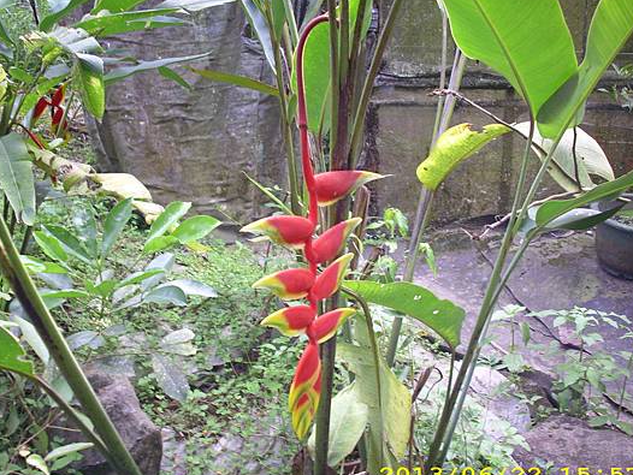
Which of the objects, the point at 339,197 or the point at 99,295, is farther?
the point at 99,295

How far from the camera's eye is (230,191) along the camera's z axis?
2772 millimetres

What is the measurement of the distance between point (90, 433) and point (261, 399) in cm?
71

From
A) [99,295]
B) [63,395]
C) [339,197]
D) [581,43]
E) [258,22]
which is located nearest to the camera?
[339,197]

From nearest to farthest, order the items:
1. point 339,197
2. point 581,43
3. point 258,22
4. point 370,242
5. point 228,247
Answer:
point 339,197, point 258,22, point 370,242, point 228,247, point 581,43

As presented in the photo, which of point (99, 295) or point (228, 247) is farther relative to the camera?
point (228, 247)

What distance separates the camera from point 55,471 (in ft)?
2.89

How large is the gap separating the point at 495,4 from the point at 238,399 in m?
0.95

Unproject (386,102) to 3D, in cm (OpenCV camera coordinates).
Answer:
(39, -74, 307)

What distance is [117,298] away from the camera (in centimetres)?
106

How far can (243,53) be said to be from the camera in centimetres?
265

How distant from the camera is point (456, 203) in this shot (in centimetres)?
325

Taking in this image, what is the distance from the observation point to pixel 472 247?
310 centimetres

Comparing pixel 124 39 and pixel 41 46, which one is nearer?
pixel 41 46

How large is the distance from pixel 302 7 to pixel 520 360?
71.3 inches

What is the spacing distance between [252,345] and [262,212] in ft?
4.56

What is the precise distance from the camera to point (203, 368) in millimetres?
1341

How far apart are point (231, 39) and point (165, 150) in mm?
621

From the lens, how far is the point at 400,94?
10.1 feet

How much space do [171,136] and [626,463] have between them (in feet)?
7.38

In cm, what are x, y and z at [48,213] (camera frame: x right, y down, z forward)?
(-81, -7, 167)

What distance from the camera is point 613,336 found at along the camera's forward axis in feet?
7.56

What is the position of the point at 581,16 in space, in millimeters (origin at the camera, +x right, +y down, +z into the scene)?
(1423, -1187, 2987)
